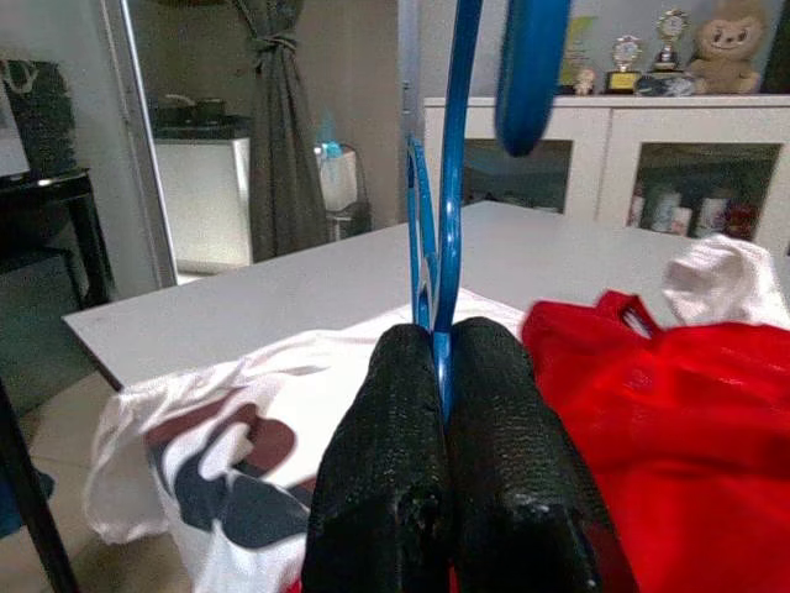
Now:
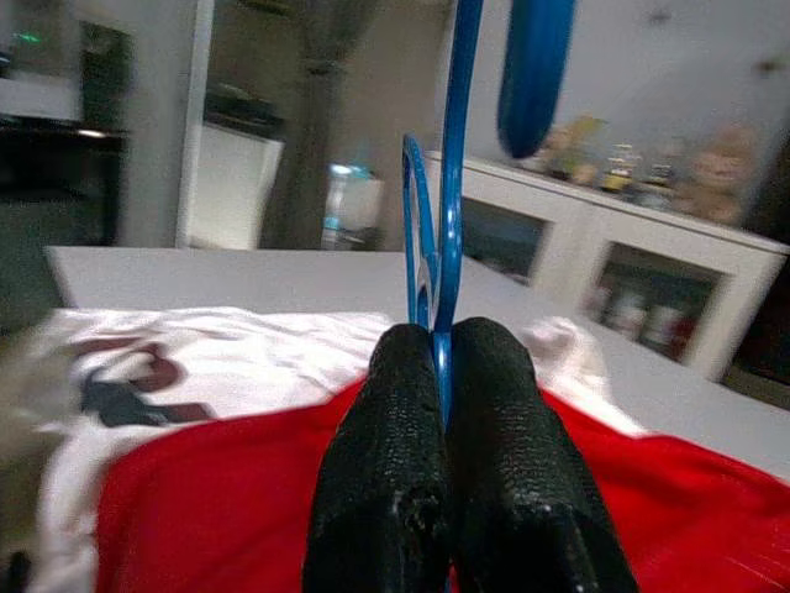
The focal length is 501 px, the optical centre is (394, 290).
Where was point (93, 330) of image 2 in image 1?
[161, 409]
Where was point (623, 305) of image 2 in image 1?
[666, 209]
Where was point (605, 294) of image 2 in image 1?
[642, 202]
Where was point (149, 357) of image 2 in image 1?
[244, 427]
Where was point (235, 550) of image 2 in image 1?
out of view
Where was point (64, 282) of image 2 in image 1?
[93, 357]
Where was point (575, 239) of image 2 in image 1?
[600, 151]
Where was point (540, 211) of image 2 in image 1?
[553, 132]
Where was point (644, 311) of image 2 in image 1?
[689, 210]
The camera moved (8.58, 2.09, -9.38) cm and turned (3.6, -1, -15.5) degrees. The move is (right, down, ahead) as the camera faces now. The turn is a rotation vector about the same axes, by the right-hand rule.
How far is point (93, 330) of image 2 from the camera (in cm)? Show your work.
Match in image 1: (161, 409)
Lens distortion: small
Without the rotation = (161, 409) rotated by (-3.6, 1, 15.5) degrees = (141, 375)
Disparity in x = 141 - 93 = 48 px
Pixels from centre = 141 - 394 = -253 px
Depth = (focal length * move right - pixels from centre * move ahead) / disparity = (501 * 8.58 - (-253) * (-9.38)) / 48 = (4298.58 - 2373.14) / 48 = 1925.44 / 48 = 40.1 cm
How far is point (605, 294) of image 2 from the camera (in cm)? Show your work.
Match in image 1: (642, 202)
Lens distortion: small
Without the rotation = (642, 202) rotated by (-3.6, 1, 15.5) degrees = (662, 304)
Disparity in x = 662 - 605 = 57 px
Pixels from centre = 662 - 394 = 268 px
Depth = (focal length * move right - pixels from centre * move ahead) / disparity = (501 * 8.58 - 268 * (-9.38)) / 57 = (4298.58 - (-2513.84)) / 57 = 6812.42 / 57 = 119.5 cm
